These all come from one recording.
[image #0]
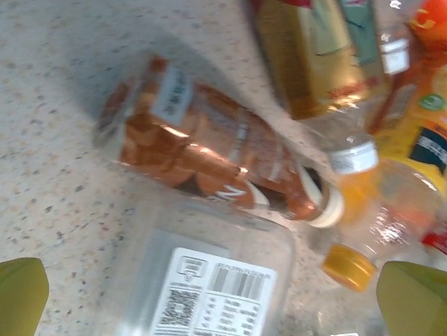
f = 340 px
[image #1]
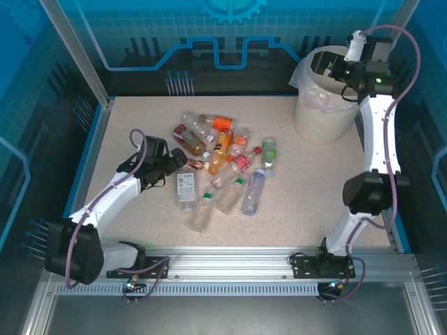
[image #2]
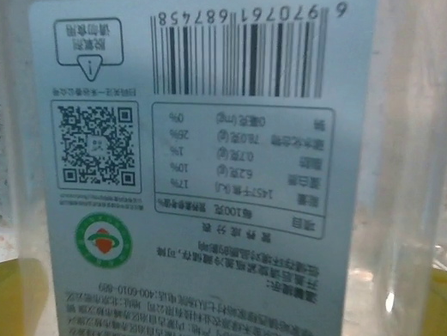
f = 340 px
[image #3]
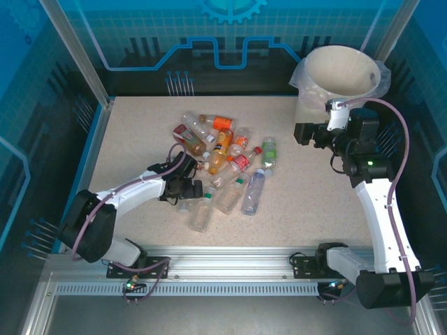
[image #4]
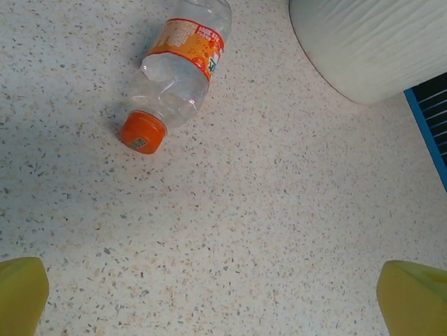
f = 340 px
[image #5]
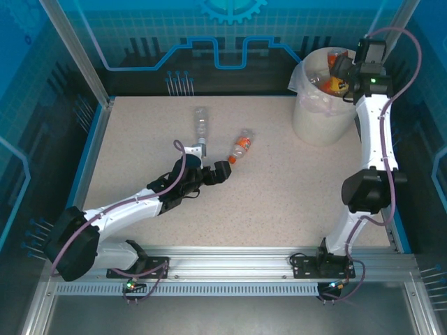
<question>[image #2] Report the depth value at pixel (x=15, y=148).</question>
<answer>The camera is 0.114m from pixel (x=15, y=148).</answer>
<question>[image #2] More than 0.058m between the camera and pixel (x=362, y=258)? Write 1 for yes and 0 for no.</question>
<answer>1</answer>
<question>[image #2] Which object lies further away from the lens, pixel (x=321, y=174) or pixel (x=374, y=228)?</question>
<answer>Probably pixel (x=374, y=228).</answer>
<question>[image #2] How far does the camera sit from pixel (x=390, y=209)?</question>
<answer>It's roughly 0.132m from the lens.</answer>
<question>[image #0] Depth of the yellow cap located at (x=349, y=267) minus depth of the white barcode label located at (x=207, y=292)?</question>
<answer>The gap is 0.057m.</answer>
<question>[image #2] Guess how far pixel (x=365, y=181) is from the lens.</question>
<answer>0.129m, roughly.</answer>
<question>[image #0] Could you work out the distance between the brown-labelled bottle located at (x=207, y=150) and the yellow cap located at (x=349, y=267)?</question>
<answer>Around 0.130m, point to point.</answer>
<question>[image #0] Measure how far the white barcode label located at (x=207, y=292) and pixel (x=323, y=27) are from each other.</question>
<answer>It's about 0.152m.</answer>
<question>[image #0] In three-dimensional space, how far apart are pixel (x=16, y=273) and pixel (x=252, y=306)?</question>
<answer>The distance is about 0.120m.</answer>
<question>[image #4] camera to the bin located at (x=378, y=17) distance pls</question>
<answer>It's roughly 0.386m from the lens.</answer>
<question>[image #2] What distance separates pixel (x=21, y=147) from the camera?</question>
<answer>Estimated at 0.114m.</answer>
